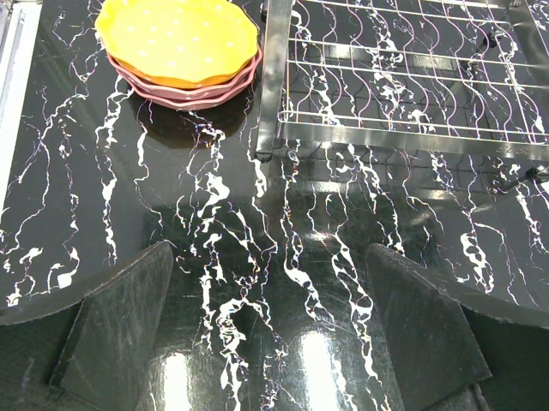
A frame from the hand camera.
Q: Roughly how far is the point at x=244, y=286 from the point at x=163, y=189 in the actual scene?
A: 0.150 m
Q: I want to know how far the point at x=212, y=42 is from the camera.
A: 0.438 m
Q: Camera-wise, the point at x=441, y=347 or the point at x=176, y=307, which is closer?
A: The point at x=441, y=347
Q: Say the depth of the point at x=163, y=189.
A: 0.396 m
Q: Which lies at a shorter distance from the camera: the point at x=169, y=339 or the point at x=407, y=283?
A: The point at x=407, y=283
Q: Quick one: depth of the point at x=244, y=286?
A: 0.361 m
